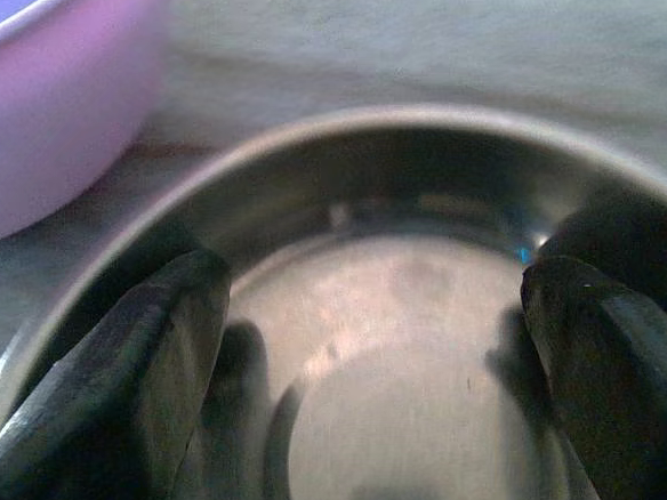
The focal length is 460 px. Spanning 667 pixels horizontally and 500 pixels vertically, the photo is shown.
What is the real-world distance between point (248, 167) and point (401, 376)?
5.7 centimetres

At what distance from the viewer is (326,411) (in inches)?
3.91

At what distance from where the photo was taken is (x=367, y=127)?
0.10m

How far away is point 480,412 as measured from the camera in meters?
0.10

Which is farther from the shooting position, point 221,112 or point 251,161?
point 221,112

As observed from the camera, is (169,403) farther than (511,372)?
No

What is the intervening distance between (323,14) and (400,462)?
0.468 ft

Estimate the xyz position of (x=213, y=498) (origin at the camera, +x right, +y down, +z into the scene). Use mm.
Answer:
(-24, 49, 91)

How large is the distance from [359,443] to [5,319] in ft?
0.27

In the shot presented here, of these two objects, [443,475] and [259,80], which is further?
[259,80]

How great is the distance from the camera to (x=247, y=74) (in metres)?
0.14

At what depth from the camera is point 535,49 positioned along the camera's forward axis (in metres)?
0.14

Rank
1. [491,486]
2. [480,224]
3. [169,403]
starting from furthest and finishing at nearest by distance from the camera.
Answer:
1. [480,224]
2. [491,486]
3. [169,403]

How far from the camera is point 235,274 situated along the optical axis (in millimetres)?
112

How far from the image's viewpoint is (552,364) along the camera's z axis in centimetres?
8.4

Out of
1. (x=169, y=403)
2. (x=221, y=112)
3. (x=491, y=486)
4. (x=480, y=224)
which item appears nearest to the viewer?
(x=169, y=403)

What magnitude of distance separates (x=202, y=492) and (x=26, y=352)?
0.04m

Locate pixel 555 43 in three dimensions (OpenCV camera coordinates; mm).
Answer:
(70, -65, 144)

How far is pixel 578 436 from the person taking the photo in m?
0.07

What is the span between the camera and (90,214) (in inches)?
4.71

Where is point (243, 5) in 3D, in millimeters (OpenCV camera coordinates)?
(-32, -88, 165)

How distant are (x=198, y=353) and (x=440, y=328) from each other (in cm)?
5.4

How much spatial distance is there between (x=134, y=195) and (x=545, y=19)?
140 mm
